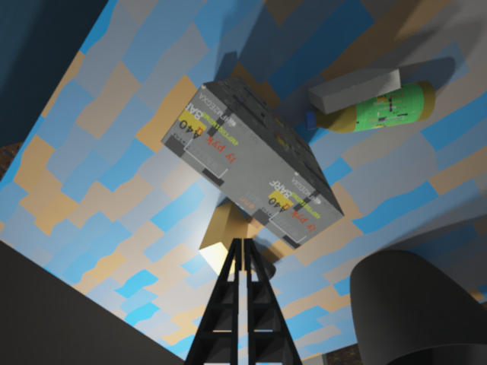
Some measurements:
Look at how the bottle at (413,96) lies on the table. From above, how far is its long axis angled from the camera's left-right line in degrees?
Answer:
11 deg
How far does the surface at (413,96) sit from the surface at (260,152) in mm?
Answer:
281 mm
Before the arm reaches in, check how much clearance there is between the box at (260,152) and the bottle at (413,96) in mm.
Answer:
17 mm
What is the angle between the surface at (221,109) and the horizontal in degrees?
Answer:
0 deg
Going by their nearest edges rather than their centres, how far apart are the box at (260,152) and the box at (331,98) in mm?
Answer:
52 mm
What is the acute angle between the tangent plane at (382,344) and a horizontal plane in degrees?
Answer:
89 deg
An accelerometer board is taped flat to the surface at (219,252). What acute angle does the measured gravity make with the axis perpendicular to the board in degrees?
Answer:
0 deg
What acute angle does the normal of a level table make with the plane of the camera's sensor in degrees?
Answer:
63 deg
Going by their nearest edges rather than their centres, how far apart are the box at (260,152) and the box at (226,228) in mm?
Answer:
133 mm
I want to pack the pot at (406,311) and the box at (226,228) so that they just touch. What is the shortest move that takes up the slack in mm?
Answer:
254 mm
